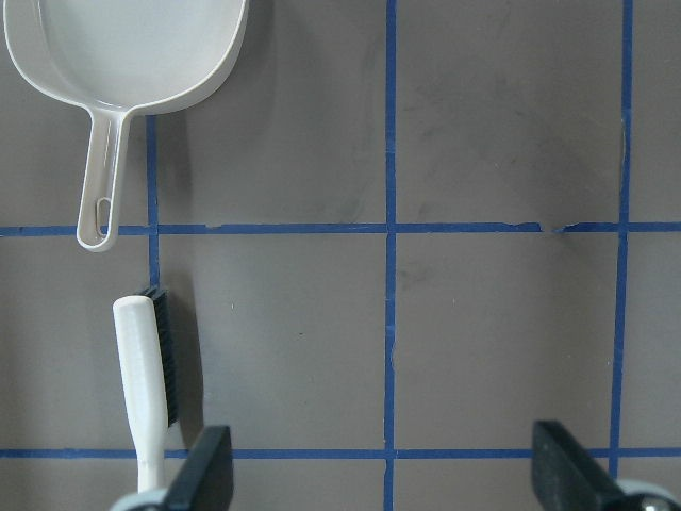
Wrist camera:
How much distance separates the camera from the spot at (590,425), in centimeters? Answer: 51.5 cm
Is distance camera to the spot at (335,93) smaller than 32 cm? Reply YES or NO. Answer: NO
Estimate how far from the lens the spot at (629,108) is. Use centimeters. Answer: 49.1 cm
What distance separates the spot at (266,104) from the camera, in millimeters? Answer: 496 mm
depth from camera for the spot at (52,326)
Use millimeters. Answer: 514 mm
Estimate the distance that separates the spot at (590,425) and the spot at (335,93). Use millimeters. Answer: 434 mm
